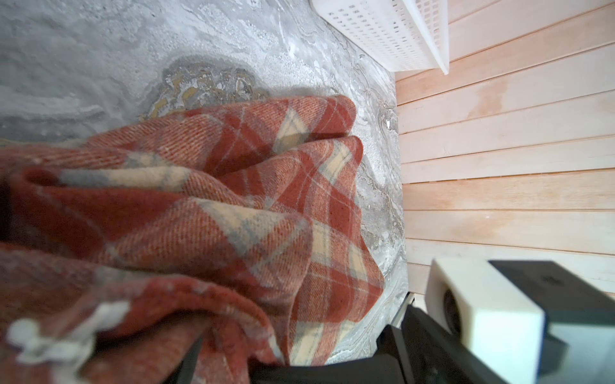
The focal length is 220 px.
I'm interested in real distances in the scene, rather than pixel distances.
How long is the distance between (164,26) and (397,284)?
54.1 cm

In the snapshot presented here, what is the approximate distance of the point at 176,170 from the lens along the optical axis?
0.374 ft

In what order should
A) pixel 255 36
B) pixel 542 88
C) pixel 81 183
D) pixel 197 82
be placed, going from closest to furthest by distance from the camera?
1. pixel 81 183
2. pixel 197 82
3. pixel 255 36
4. pixel 542 88

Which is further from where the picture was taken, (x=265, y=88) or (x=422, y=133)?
(x=422, y=133)

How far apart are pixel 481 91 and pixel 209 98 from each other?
0.528 metres

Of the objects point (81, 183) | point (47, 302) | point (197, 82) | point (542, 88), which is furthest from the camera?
point (542, 88)

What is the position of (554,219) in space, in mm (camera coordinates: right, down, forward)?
(475, 41, 404)

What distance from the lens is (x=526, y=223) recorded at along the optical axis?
429 mm

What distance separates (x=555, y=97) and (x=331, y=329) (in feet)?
1.743

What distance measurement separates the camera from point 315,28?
26.5cm

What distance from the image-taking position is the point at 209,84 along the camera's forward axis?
16.2 cm

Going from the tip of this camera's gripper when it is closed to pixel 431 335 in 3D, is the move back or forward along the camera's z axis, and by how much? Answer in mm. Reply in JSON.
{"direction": "back", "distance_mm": 23}

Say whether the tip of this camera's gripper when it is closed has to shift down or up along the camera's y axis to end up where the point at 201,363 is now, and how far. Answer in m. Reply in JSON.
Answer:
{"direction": "down", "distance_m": 0.024}

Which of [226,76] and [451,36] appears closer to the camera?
[226,76]

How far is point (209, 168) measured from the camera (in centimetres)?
14.4

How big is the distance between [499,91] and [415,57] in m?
0.216

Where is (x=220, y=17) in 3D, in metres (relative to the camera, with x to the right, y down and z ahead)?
(-0.065, -0.132, 0.170)

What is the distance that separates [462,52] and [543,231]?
0.370m

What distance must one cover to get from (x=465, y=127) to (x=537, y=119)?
0.105 metres

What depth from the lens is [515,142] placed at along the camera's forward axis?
418 millimetres

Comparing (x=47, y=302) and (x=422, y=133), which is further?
(x=422, y=133)

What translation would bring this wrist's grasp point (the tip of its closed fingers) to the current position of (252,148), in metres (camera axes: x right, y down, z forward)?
(-0.039, -0.085, 0.074)

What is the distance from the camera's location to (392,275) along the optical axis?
46.0cm

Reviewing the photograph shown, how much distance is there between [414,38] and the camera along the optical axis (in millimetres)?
272

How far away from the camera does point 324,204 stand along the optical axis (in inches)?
9.40

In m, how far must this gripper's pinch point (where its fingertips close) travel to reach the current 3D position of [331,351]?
0.162

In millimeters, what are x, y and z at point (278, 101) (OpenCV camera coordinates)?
(-21, -77, 188)
